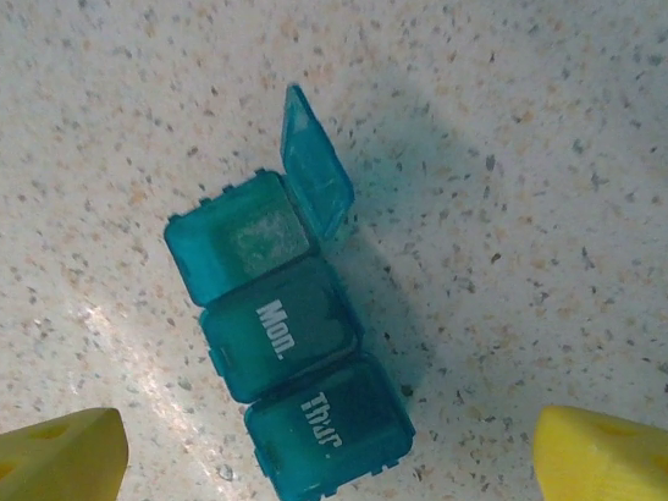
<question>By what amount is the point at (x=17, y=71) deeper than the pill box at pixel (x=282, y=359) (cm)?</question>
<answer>That's about 4.4 centimeters.</answer>
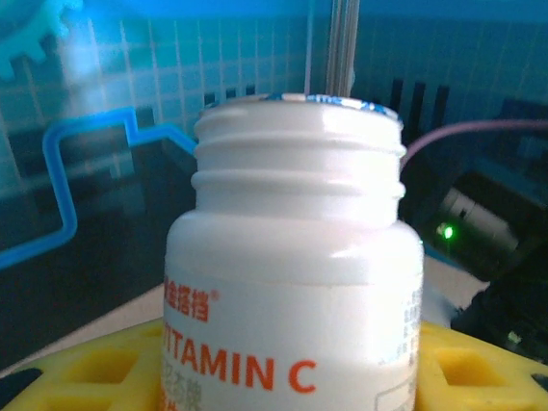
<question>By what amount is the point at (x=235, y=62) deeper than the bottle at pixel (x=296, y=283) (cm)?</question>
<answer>That's about 53.9 centimeters.</answer>
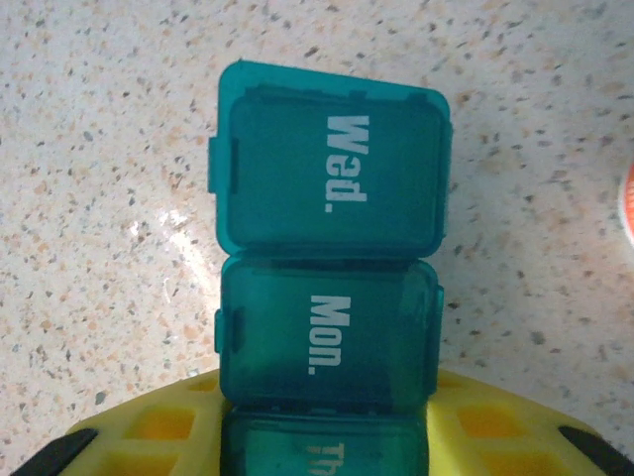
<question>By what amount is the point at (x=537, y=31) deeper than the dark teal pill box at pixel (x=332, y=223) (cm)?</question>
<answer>That's about 3.9 centimeters.</answer>
